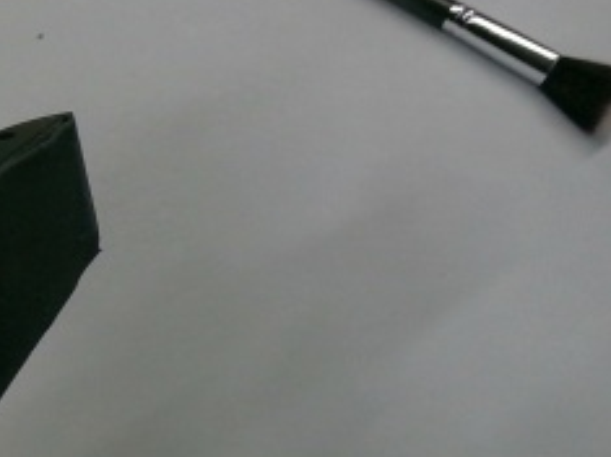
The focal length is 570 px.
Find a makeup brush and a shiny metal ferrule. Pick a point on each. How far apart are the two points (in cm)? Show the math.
Makeup brush: at (583, 84), depth ~ 21.4 cm
Shiny metal ferrule: at (487, 35), depth ~ 22.4 cm
Difference across the image ~ 4.0 cm
Depth difference = 22.4 - 21.4 = 1.0 cm
Straight-line distance = sqrt(difference across the image**2 + depth difference**2) = sqrt(4.0**2 + 1.0**2) = 4.1 cm
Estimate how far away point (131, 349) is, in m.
0.159
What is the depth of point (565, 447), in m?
0.159
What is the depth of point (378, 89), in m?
0.213
